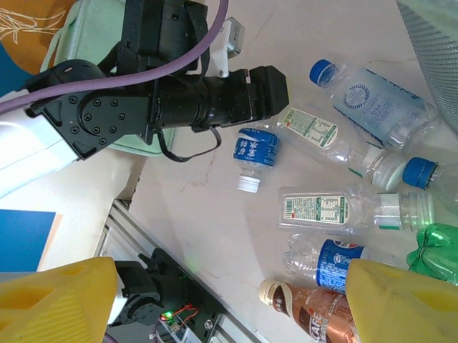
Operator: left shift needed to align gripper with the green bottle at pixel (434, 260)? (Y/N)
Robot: N
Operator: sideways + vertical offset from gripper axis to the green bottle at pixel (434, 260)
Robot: 16.8 centimetres to the right, 9.6 centimetres down
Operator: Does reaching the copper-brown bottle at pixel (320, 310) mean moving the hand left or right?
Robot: right
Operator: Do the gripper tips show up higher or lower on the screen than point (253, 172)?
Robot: lower
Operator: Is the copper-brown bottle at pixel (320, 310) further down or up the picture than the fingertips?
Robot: down
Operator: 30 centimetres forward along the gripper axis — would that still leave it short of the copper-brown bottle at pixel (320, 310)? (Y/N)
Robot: N
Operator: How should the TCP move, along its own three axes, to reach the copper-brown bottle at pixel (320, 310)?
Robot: 9.7 centimetres to the right, 19.8 centimetres down, 13.4 centimetres forward
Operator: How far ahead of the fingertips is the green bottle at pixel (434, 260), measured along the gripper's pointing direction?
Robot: 10.4 centimetres
